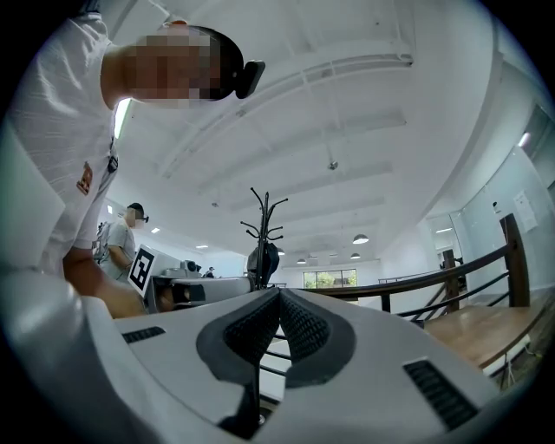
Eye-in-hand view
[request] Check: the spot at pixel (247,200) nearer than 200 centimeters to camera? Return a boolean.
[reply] False
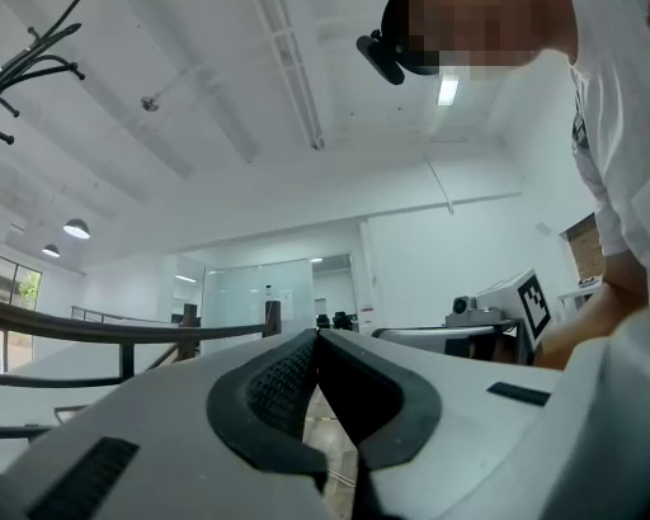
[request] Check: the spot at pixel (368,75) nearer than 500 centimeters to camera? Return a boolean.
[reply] True
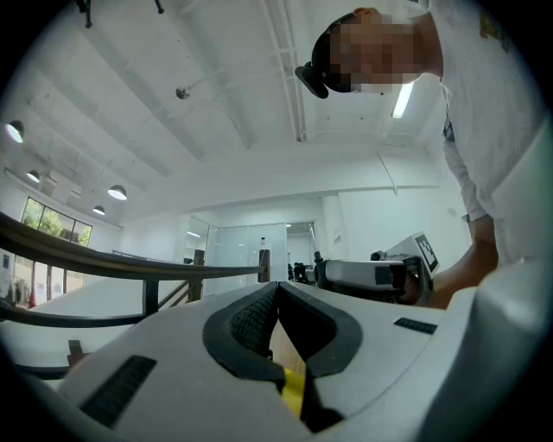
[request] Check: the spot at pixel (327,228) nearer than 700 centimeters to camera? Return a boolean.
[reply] True
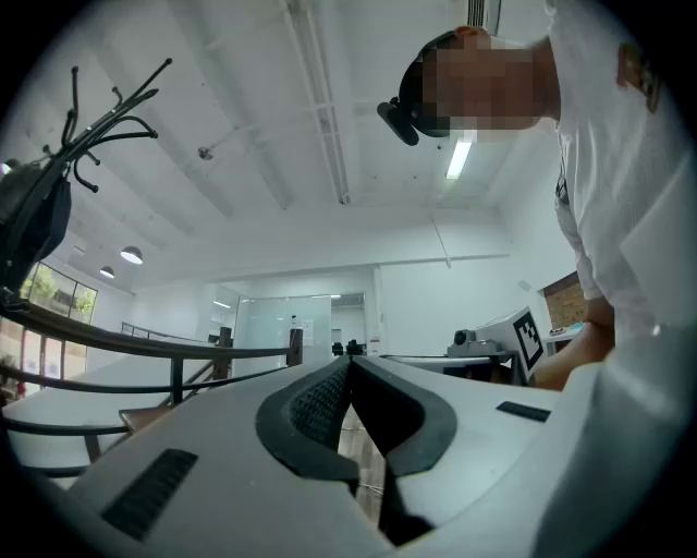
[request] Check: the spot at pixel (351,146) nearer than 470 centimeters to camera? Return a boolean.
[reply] True
